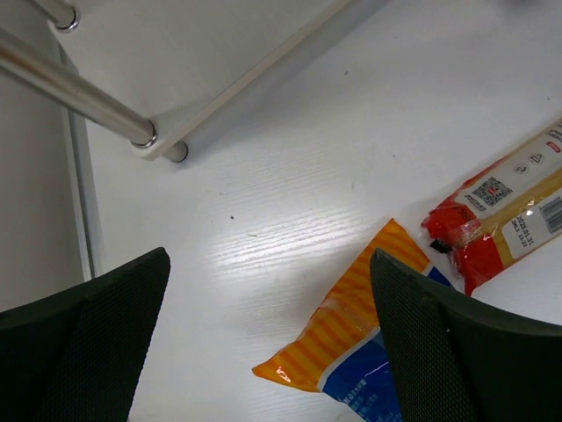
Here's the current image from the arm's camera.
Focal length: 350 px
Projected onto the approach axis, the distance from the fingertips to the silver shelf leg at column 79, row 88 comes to 5.0 inches.
